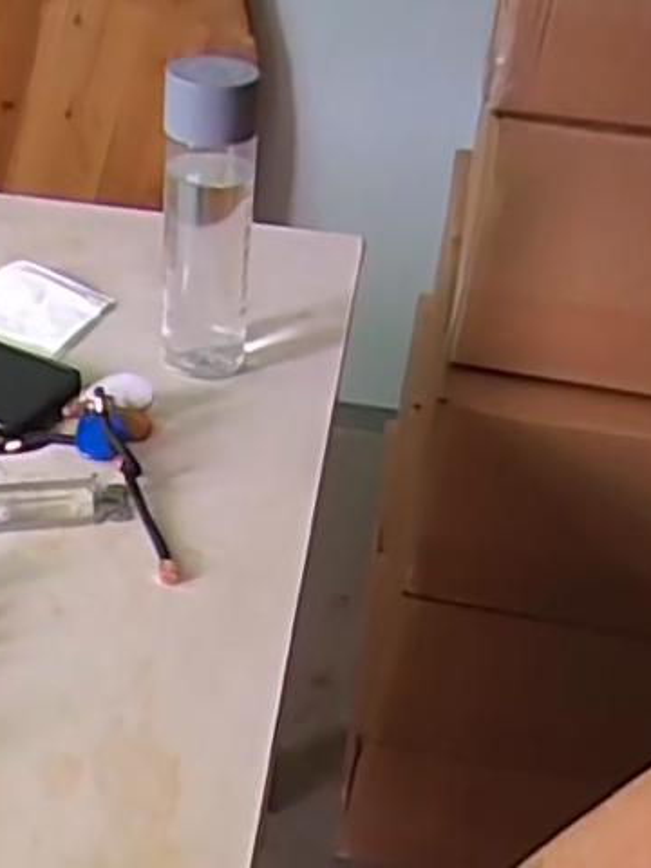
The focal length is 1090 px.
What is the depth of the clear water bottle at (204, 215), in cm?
71.7
